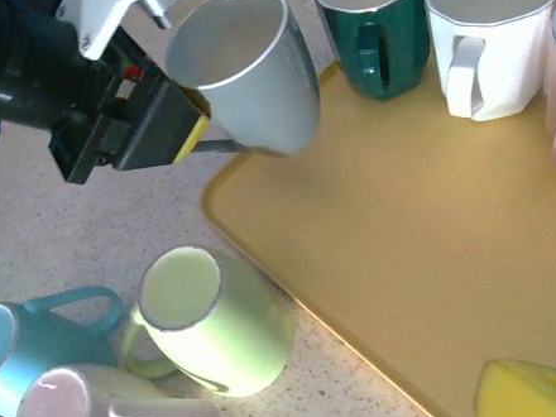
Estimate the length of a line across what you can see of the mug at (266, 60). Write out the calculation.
True span ~ 7.2 cm
Edge pixels: (211, 117), (298, 29)
Span in the image = sqrt((298 - 211)**2 + (117 - 29)**2) = 124 px
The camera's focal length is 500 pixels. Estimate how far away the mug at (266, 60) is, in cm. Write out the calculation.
Depth = focal length * true span / span in the image = 500 * 7.2 / 124 = 29.0 cm
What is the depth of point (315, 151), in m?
0.437
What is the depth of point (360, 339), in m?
0.336
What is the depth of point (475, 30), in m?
0.304
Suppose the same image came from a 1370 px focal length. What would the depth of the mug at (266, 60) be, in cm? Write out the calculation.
Depth = focal length * true span / span in the image = 1370 * 7.2 / 124 = 79.5 cm
